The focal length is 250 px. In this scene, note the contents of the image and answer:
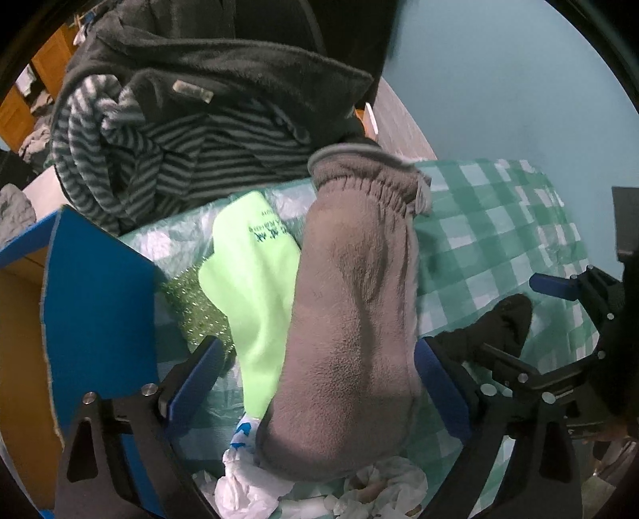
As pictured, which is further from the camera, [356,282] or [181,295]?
[181,295]

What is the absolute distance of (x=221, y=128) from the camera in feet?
1.022

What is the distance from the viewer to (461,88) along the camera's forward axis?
39.2 cm

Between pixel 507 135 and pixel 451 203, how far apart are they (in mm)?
338

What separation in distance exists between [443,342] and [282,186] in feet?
0.600

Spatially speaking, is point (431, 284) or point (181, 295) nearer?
point (181, 295)

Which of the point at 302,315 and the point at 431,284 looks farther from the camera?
the point at 431,284

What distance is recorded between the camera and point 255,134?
32.7cm

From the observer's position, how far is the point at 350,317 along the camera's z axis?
11.3cm

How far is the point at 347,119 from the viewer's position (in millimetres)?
322

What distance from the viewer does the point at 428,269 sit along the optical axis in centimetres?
19.1

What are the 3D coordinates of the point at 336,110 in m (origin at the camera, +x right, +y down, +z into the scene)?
(0.026, -0.224, 0.294)

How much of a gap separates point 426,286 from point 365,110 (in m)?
0.714

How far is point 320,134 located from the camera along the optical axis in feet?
1.081

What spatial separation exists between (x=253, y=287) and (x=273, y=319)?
26 mm

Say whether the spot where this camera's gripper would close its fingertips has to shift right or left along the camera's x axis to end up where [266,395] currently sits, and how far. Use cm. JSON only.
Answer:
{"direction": "left", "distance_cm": 3.6}

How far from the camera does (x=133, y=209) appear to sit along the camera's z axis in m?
0.310

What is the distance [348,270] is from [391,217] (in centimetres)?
4.9

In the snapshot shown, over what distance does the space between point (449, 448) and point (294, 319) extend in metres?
0.181

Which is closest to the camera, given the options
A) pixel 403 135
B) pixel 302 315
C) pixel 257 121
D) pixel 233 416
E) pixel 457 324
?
pixel 302 315

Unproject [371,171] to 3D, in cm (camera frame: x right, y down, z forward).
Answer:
(3.2, -5.8, 13.7)

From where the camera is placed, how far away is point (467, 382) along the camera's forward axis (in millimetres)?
70

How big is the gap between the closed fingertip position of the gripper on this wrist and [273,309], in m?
0.045

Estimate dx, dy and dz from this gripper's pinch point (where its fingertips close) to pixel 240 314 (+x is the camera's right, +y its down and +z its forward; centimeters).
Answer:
(-5.2, -0.4, 2.8)

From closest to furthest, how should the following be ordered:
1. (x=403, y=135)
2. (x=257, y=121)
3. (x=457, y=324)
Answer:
(x=457, y=324), (x=257, y=121), (x=403, y=135)

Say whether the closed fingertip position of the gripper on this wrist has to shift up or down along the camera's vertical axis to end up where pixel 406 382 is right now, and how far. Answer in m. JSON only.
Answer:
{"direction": "down", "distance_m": 0.040}

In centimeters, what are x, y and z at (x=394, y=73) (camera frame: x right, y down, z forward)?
(27.3, -69.4, 63.5)
